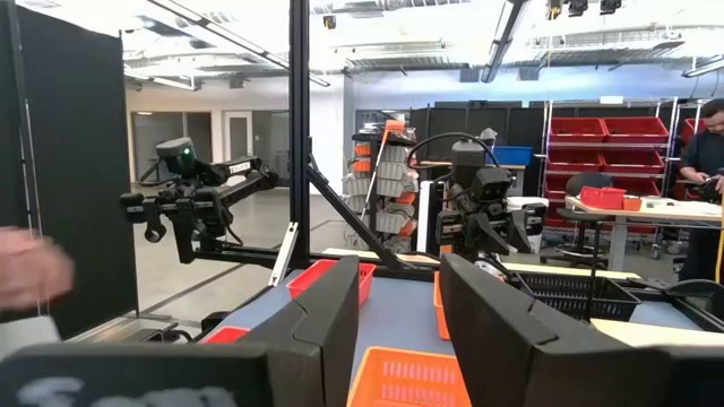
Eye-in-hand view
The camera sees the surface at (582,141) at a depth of 3.430 m.
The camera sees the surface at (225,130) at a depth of 4.477 m.
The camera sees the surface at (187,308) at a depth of 2.412 m.
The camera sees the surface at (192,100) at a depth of 4.504 m.
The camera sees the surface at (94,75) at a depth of 2.003 m.
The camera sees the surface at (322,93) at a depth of 4.637 m.
